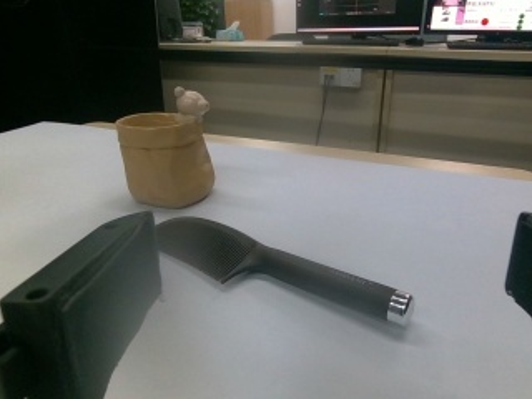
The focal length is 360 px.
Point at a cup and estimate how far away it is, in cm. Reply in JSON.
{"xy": [170, 177], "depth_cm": 32.9}
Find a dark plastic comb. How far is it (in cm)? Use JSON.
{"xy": [210, 245], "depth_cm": 27.5}
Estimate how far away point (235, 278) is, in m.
0.251
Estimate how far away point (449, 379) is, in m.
0.180
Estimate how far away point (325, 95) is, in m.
1.553
